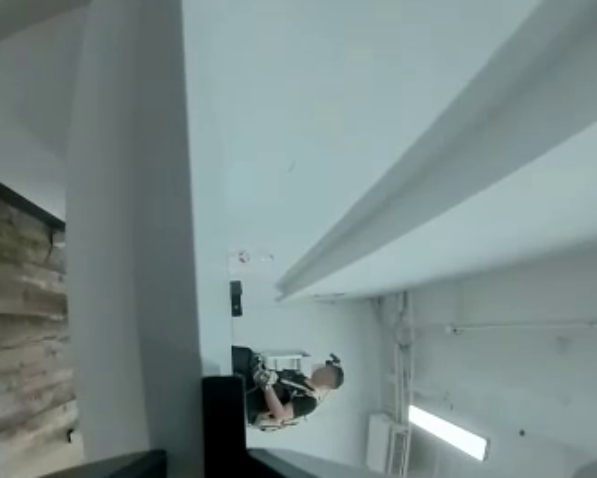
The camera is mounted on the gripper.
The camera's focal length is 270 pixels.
Straight-line distance, the surface at column 438, row 446 to the surface at column 290, row 245: 10.5 ft.
The estimated depth of the surface at column 379, row 444 from the camera is 10.6 ft.
Between the surface at column 444, row 205 and the surface at column 379, row 444, the distance is 12.2 ft.
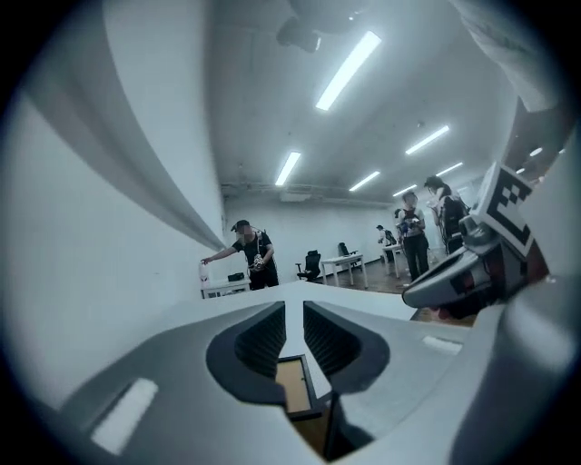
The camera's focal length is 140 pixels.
Straight-line distance, the surface at column 259, row 150 to the surface at column 388, row 213: 24.0 ft.
The estimated depth of the surface at column 294, row 269 from the camera is 13.6 ft.
Between the surface at column 369, row 280 and the surface at column 226, row 180, the distance is 14.4 ft.
